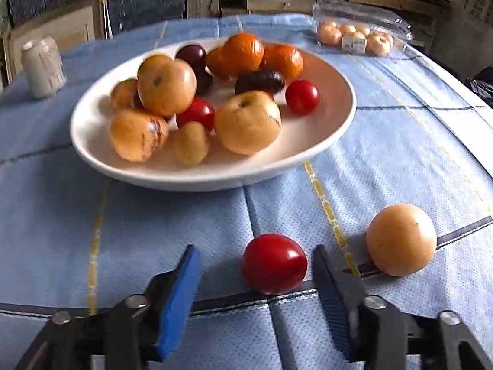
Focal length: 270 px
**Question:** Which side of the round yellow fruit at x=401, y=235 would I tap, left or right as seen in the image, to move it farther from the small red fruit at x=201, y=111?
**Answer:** left

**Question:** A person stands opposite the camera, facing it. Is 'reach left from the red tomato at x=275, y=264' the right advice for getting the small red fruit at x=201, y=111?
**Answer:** no

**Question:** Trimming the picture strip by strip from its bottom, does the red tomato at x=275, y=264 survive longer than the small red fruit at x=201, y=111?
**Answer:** no

